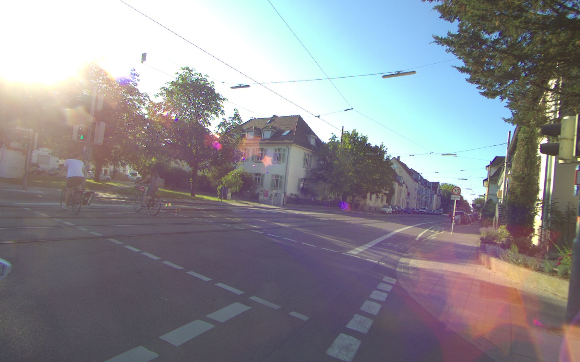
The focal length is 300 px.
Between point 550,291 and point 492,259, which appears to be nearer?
point 550,291

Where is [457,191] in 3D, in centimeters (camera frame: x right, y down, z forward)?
(1171, 17, 2094)

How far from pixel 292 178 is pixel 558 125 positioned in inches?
1352

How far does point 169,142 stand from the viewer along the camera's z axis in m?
25.8

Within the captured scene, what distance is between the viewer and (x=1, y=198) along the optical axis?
12092mm

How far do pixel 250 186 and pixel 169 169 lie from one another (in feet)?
74.1

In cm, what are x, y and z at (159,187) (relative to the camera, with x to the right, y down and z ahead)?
(-497, -7, 1127)

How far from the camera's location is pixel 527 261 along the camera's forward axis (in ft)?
26.4

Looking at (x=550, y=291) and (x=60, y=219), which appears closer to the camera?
(x=550, y=291)

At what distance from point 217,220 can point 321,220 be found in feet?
29.1

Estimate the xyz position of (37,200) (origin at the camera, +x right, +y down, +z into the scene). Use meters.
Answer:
(-10.92, 0.49, 12.84)

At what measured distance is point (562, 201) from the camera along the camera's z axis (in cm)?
1018

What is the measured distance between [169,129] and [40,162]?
43.3 m

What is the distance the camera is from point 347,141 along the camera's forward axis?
47.4 m

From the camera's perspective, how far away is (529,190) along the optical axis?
11592 mm

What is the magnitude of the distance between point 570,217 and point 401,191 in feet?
227

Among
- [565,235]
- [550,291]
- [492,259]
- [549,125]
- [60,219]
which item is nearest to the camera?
[549,125]

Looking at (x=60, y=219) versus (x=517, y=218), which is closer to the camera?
(x=60, y=219)

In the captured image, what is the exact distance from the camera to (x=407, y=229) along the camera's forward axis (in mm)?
21218

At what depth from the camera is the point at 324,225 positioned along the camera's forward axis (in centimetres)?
1586

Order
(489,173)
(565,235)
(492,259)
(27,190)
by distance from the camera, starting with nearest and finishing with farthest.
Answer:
1. (492,259)
2. (565,235)
3. (27,190)
4. (489,173)

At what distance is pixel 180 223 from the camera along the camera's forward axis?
10.0m

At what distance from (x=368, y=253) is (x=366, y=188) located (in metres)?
38.6
